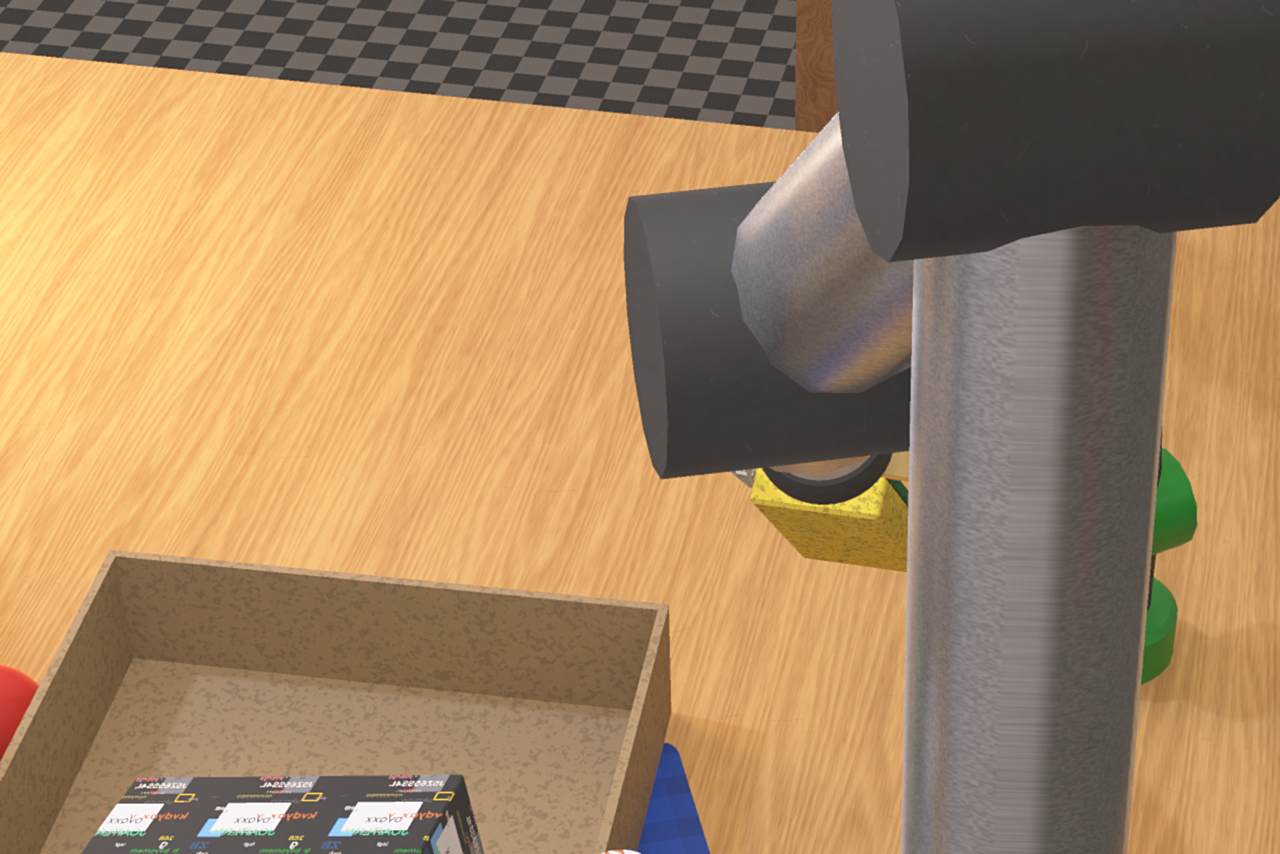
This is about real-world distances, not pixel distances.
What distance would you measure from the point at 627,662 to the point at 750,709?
7.4 centimetres

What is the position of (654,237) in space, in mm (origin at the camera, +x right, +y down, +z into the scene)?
(5, -69, 1016)

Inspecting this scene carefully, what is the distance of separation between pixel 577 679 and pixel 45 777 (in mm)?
277

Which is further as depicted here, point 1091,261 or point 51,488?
point 51,488

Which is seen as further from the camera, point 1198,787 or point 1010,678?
point 1198,787

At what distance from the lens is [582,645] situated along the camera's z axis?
4.751 ft

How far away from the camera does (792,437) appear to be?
103.2cm

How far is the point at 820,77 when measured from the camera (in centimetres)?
305.6

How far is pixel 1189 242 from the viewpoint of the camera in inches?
71.55

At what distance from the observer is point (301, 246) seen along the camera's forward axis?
183.8 cm

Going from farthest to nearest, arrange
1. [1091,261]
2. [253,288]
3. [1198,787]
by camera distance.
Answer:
1. [253,288]
2. [1198,787]
3. [1091,261]

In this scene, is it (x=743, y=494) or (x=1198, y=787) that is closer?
(x=1198, y=787)

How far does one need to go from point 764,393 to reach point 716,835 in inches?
17.37

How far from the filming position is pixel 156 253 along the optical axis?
1836mm

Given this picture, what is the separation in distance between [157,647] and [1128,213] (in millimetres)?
803

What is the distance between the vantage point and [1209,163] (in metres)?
0.825

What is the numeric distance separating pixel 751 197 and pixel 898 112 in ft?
0.737

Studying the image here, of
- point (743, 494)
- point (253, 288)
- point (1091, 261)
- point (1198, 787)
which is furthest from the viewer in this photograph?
point (253, 288)

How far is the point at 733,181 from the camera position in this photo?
189.0 cm

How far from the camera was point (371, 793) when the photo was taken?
3.964 feet

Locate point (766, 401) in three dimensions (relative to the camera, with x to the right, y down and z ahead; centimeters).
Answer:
(4.6, -0.9, 101.7)

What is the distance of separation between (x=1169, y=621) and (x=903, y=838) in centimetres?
47.9

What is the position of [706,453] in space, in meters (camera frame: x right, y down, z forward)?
(0.025, 0.010, 1.032)
